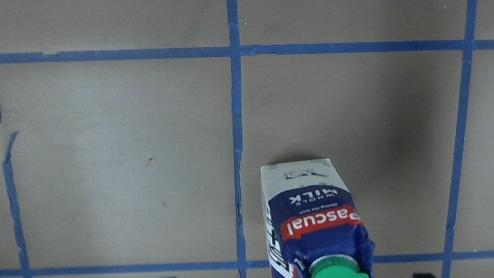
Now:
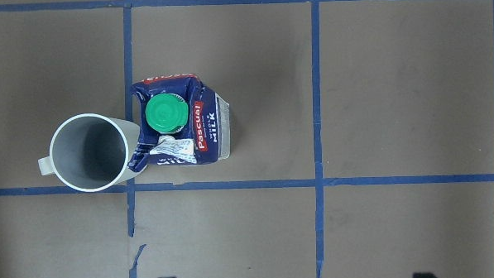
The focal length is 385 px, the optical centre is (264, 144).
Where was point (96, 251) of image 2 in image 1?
out of view
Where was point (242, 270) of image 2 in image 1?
[142, 162]
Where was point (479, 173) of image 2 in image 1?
[441, 39]
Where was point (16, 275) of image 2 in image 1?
out of view
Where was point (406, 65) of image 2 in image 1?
out of view
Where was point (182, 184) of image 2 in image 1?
[55, 54]
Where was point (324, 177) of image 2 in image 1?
[242, 44]
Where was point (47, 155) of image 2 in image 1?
out of view
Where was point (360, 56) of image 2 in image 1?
out of view
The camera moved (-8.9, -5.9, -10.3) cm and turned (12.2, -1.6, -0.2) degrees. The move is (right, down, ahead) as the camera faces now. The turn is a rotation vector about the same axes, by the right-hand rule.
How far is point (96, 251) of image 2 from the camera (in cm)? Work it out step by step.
In image 1: out of view, so can't triangulate
Estimated depth ≈ 50.4 cm
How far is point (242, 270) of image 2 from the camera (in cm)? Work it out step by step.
In image 1: (142, 162)
Lens distortion: small
Corrected for the turn = (142, 162) rotated by (-12.2, 1.6, 0.2) degrees = (150, 245)
Parallax in x = 150 − 242 = -92 px
Pixels from centre = 150 − 264 = -114 px
Depth = (focal length × move right − pixels from centre × move ahead) / parallax = (385 × (-8.9) − (-114) × (-10.3)) / (-92) = (-3426.5 − 1174.2) / (-92) = -4600.7 / (-92) = 50.0 cm
